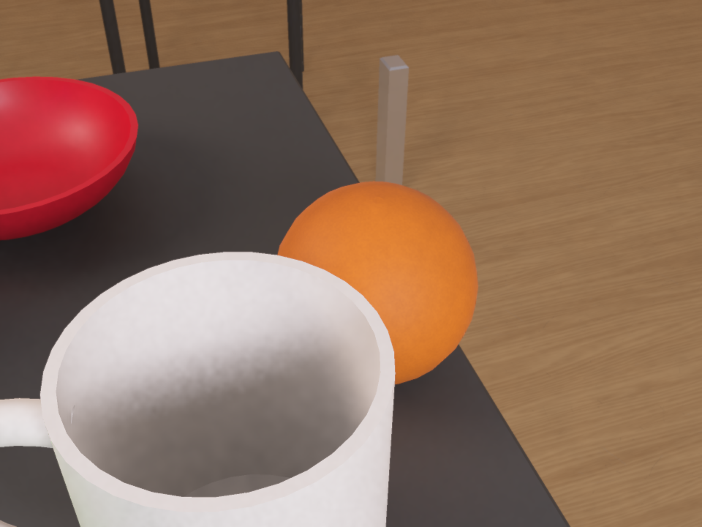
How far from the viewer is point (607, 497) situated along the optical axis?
4.007 ft

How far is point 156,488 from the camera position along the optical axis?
234mm

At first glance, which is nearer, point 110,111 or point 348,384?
point 348,384

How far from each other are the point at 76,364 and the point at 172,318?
3.0 cm

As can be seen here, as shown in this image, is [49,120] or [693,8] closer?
[49,120]

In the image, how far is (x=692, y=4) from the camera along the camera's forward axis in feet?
8.527

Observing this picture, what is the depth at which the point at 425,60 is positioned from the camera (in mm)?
2292

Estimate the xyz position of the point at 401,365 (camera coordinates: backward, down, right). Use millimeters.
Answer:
(-253, 31, 15)

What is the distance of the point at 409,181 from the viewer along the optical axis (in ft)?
6.039

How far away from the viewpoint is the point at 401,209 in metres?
0.252

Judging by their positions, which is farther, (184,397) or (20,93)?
(20,93)

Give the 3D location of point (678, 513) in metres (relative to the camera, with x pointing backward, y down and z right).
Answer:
(-1.202, 0.358, 0.470)

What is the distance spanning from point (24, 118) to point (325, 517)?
29.7 centimetres

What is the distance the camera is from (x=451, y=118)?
6.738 ft

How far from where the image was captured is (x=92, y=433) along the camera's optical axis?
194mm

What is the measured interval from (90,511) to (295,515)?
4.0 centimetres

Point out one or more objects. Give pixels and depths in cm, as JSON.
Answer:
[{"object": "ball", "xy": [395, 265], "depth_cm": 24.3}]

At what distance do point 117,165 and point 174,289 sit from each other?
0.150m
